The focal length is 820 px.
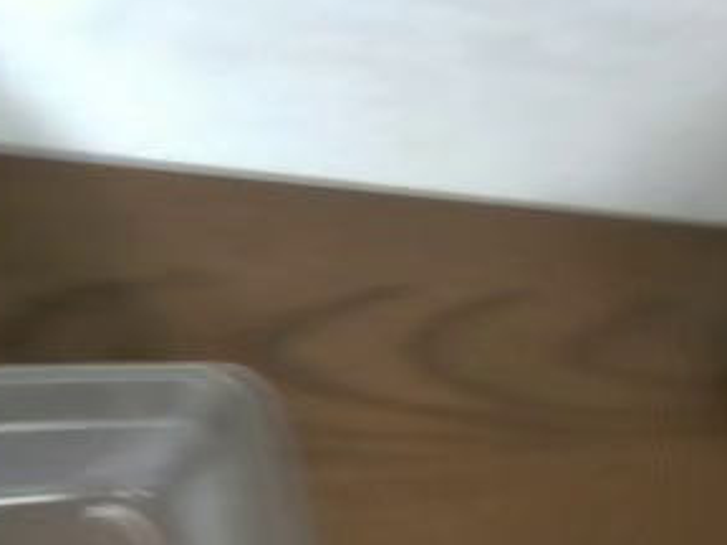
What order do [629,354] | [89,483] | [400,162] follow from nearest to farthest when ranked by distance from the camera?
[89,483] → [400,162] → [629,354]

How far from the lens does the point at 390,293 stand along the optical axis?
0.45m

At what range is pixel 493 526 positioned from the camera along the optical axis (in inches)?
15.64

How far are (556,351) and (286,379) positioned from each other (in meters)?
0.17

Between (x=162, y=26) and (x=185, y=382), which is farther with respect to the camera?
(x=162, y=26)

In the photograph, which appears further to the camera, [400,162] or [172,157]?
[400,162]

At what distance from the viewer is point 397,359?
1.398 feet

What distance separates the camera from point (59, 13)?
33.3 centimetres

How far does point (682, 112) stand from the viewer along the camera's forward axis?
48.7cm

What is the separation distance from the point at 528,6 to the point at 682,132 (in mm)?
170

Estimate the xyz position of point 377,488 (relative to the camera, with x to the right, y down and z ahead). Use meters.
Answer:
(0.006, 0.101, 0.381)

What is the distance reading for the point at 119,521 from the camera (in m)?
0.32

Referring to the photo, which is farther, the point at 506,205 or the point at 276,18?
the point at 506,205

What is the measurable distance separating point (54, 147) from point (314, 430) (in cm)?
18.8

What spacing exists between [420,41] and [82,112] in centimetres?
16.3

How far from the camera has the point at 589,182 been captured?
0.53 meters

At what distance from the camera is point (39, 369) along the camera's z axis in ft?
0.80

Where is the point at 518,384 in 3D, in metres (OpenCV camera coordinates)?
(0.085, 0.062, 0.452)

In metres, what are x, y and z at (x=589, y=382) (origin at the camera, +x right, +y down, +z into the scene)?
(0.130, 0.064, 0.476)

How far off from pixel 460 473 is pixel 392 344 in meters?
0.07

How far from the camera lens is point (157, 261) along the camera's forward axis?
0.40 metres

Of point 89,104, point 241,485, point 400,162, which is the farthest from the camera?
point 400,162

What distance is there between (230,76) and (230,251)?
8.7 cm
